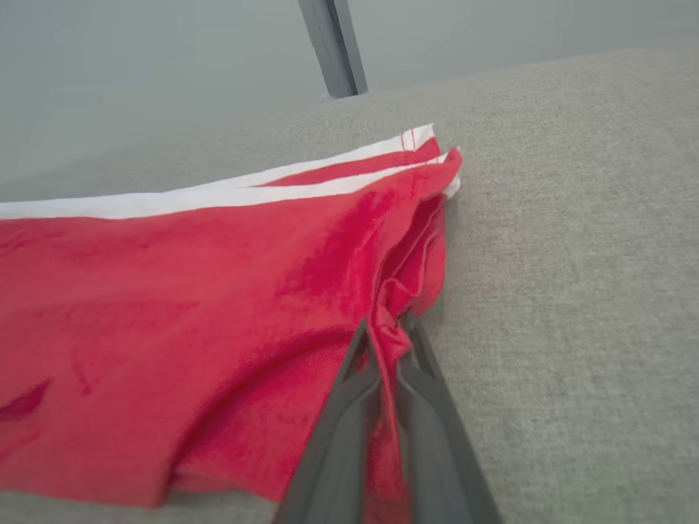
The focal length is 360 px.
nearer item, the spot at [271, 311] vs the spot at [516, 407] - the spot at [516, 407]
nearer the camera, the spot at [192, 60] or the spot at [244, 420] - the spot at [244, 420]
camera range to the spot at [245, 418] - 11.1 cm
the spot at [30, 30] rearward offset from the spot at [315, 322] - 49.8 cm
